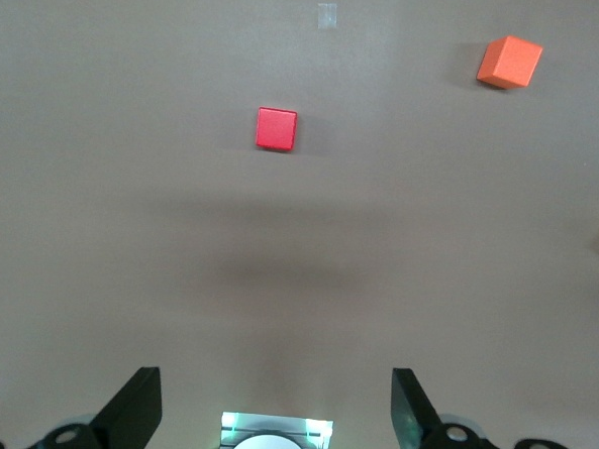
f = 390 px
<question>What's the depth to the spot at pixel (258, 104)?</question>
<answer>I'd say 21.3 in.</answer>
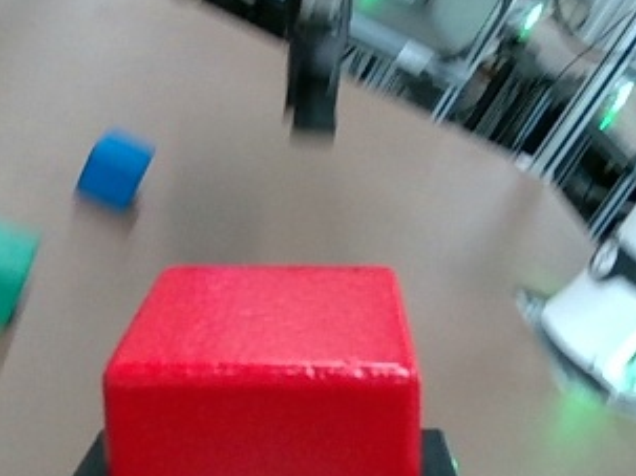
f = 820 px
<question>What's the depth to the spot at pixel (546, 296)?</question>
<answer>I'd say 44.6 in.</answer>
